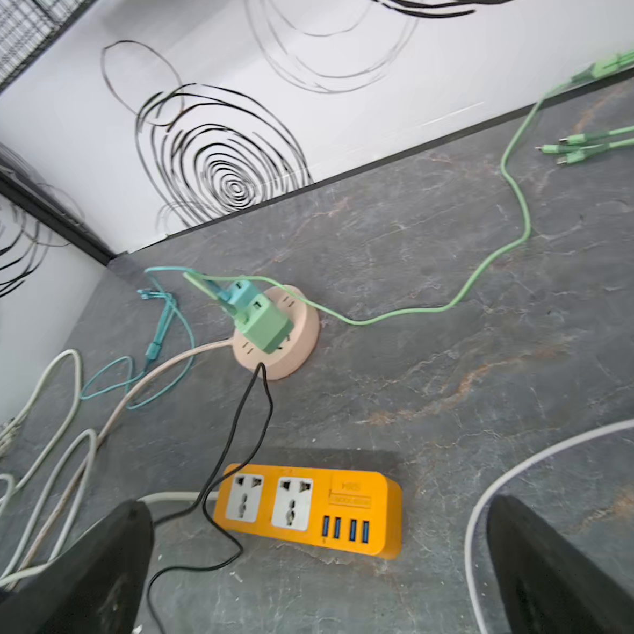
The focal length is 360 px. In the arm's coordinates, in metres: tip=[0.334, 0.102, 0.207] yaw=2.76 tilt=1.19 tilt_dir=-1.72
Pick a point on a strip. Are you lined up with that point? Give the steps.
Strip: at (311, 508)
Spot straight below the gripper: (468, 569)
Gap right in the picture: about -0.101 m
Gap up in the picture: about 0.038 m
Picture right, in the arm's axes = (cos(yaw), sin(yaw)) = (cos(2.76), sin(2.76)) = (-0.928, 0.372)
Picture up, in the arm's axes = (-sin(yaw), cos(yaw)) = (-0.372, -0.928)
Move = gap right * picture right + gap up * picture up = -0.101 * (-0.928, 0.372) + 0.038 * (-0.372, -0.928) = (0.080, -0.073) m
Goal = tip + move = (0.334, 0.102) + (0.080, -0.073) = (0.414, 0.029) m
Distance to move = sqrt(0.080^2 + (-0.073)^2) = 0.108 m
Lined up (within 0.02 m)? 0.108 >= 0.02, so no
